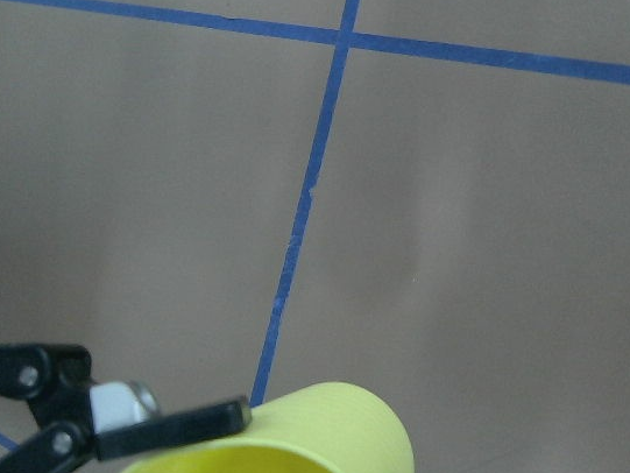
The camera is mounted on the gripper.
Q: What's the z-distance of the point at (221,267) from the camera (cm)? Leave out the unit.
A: 40.1
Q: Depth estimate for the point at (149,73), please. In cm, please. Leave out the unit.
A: 42.6
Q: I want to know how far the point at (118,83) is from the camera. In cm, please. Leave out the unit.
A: 44.0
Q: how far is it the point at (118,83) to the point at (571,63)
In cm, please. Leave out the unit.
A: 33.8
